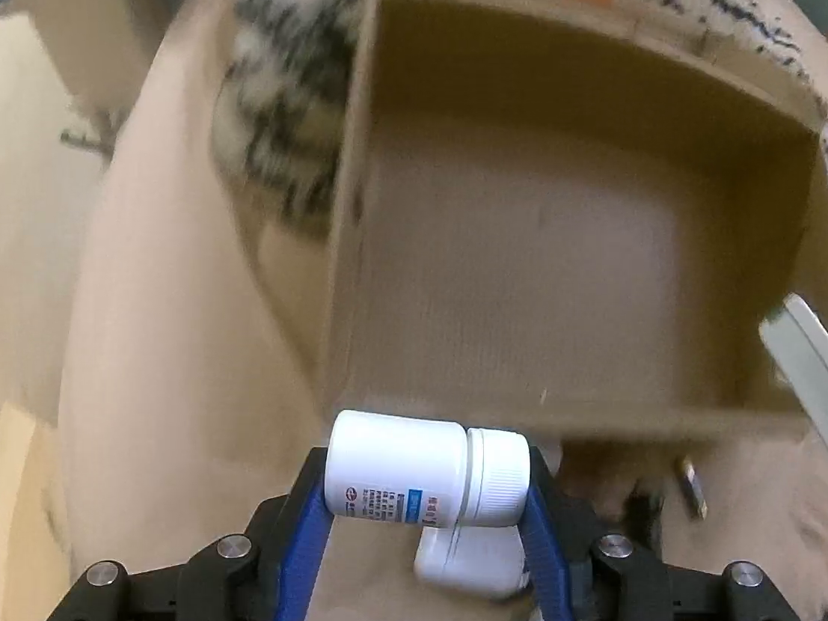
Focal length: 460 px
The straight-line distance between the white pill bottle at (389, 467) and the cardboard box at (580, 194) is 24 centimeters.
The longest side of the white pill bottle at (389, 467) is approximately 5 centimeters.
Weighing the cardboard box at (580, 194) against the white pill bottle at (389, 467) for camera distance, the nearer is the white pill bottle.
